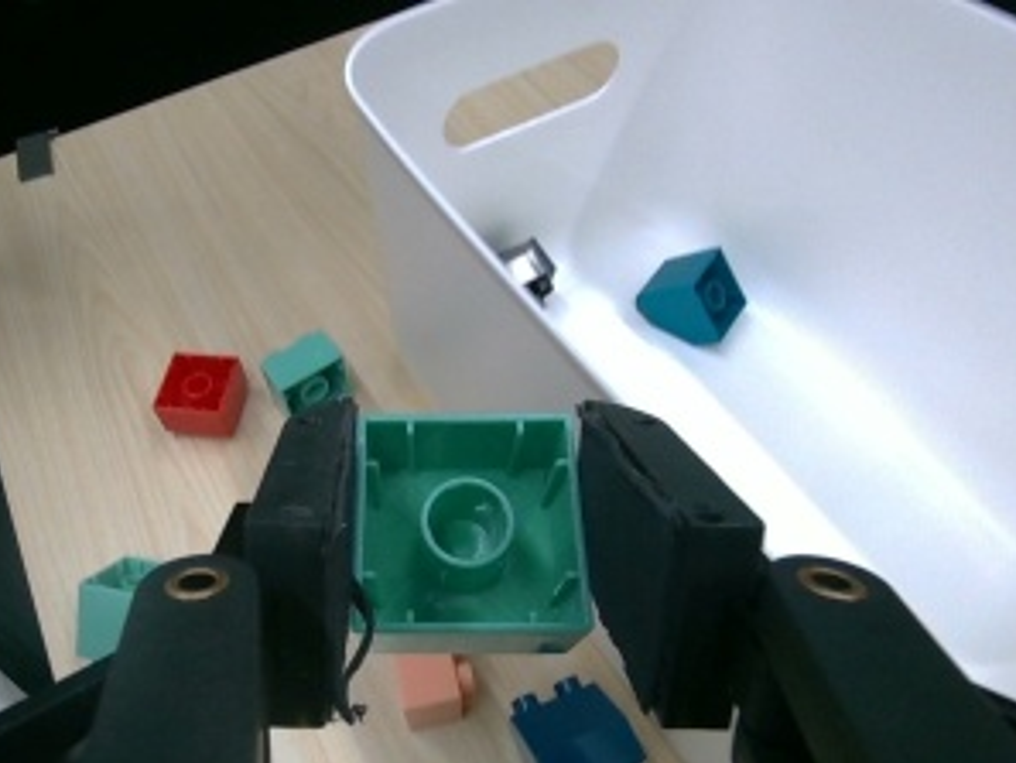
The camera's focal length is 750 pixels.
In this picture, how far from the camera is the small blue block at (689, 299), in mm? roughly 322 mm
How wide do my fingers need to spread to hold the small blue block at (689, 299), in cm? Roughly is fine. roughly 4 cm
